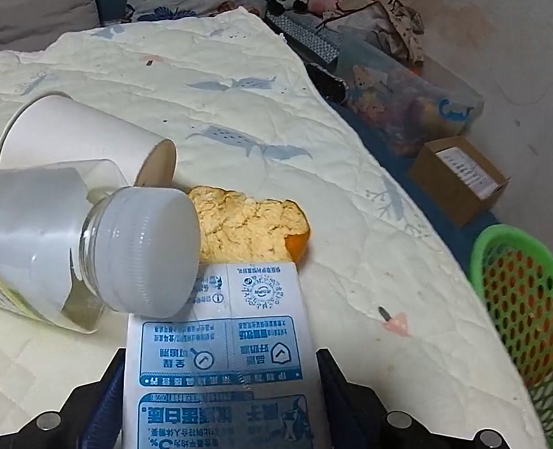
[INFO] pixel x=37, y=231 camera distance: 8.8 cm
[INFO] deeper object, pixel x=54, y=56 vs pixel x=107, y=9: pixel x=107, y=9
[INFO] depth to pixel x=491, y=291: 40.3 cm
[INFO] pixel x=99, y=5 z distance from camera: 108.3 cm
